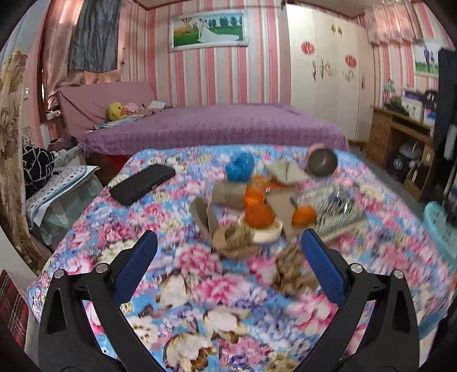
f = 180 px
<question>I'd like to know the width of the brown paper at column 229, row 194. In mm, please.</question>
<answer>about 52 mm</answer>
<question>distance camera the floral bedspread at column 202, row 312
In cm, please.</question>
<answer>about 14.2 cm</answer>
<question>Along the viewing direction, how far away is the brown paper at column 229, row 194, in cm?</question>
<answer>about 28.4 cm</answer>
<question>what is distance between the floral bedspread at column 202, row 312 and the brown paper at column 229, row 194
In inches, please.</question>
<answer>about 7.2 in</answer>
